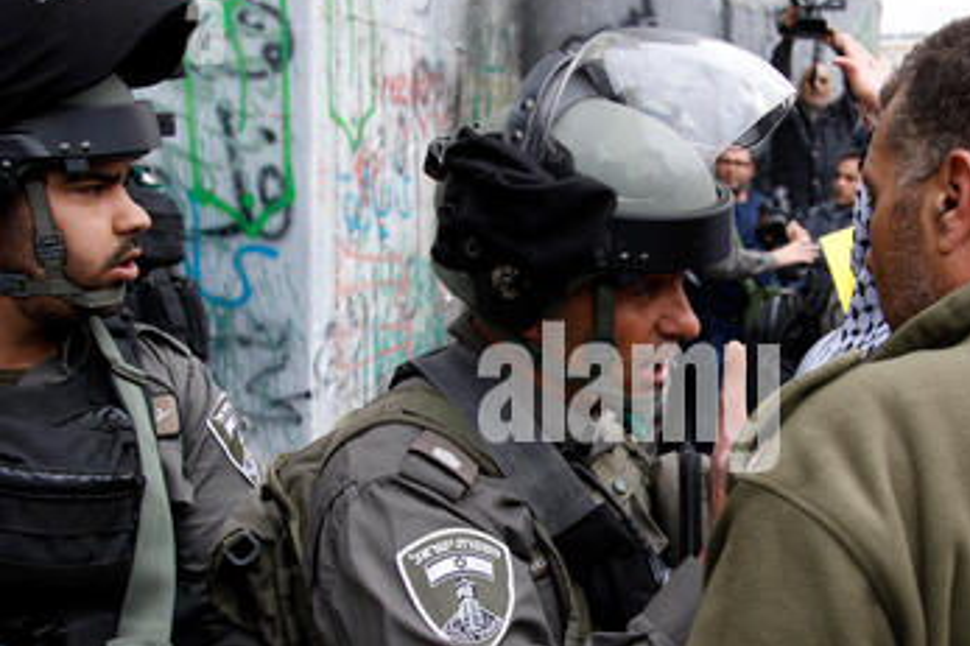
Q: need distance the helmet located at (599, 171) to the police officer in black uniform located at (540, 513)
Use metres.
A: 0.3 meters
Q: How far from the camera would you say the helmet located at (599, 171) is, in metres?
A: 1.7 meters
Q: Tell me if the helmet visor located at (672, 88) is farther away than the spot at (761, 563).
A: yes
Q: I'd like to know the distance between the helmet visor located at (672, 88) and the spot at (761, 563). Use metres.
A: 0.7 meters
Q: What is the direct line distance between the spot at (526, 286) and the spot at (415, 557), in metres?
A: 0.3 meters
